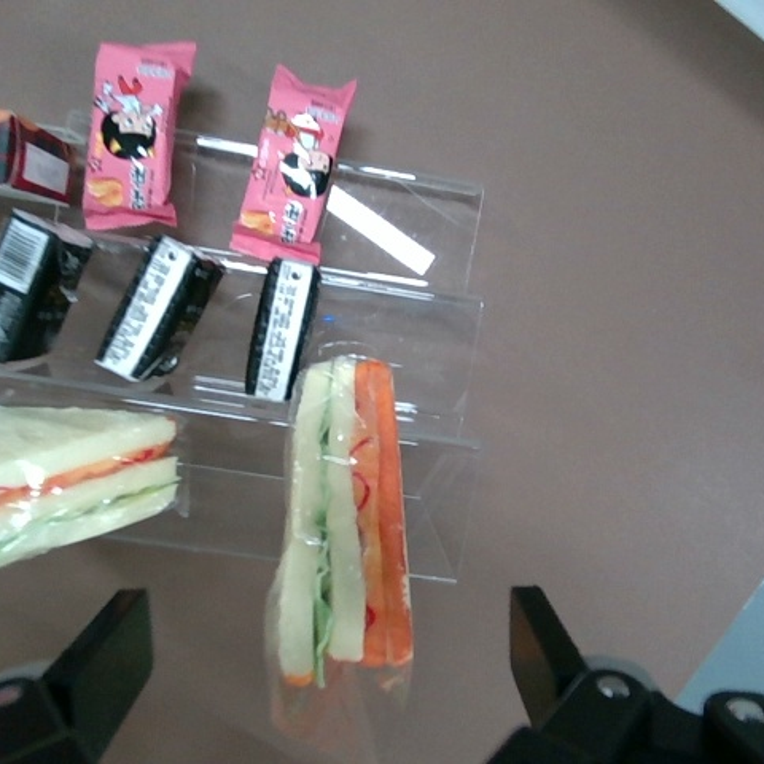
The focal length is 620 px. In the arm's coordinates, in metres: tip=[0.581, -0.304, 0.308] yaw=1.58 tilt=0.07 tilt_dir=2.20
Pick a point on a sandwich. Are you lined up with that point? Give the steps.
Sandwich: at (346, 526)
Going straight down, the gripper lands at: (338, 484)
Offset right in the picture: about 0.002 m
Offset up in the picture: about -0.014 m
Picture right, in the arm's axes = (cos(yaw), sin(yaw)) = (cos(1.58), sin(1.58)) = (-0.009, 1.000)
Picture up, in the arm's axes = (-sin(yaw), cos(yaw)) = (-1.000, -0.009)
Move = offset right * picture right + offset up * picture up = 0.002 * (-0.009, 1.000) + (-0.014) * (-1.000, -0.009) = (0.014, 0.002) m
Target = tip + move = (0.581, -0.304) + (0.014, 0.002) = (0.595, -0.302) m
Length of the move = sqrt(0.014^2 + 0.002^2) = 0.014 m
Lined up (within 0.02 m)? 0.014 < 0.02, so yes
